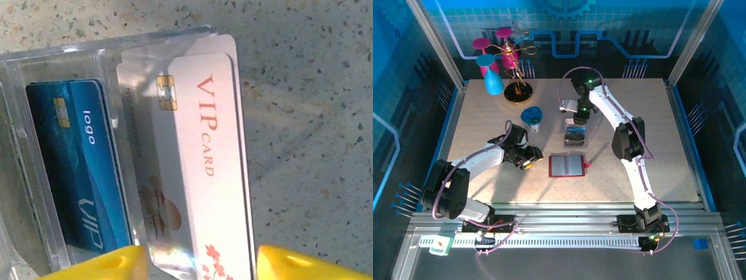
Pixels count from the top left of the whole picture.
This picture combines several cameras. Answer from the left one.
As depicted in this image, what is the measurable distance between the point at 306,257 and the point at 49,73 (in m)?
0.132

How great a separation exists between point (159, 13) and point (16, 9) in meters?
0.063

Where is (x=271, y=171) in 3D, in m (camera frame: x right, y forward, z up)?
(0.043, 0.171, -0.016)

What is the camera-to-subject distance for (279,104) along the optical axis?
0.162 meters

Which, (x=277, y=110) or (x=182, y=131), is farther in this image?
(x=277, y=110)

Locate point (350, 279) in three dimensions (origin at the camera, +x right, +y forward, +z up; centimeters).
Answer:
(3.4, 6.9, -2.9)

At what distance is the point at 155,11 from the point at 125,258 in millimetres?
110

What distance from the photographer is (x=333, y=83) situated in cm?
15.9

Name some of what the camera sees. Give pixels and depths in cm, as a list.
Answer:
- credit cards (178, 151): 10.6 cm
- pinkish VIP card (208, 185): 10.1 cm
- glossy blue card (83, 168): 12.2 cm

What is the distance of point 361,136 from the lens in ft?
0.547

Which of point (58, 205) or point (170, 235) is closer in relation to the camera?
point (170, 235)

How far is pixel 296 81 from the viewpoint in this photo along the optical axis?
0.159 meters

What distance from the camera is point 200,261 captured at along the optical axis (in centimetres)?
11.3

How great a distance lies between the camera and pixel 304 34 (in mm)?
153

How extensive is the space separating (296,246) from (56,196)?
0.415ft

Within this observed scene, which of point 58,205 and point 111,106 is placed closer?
point 111,106

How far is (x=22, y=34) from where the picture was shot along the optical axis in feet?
0.498

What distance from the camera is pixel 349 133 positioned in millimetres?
166
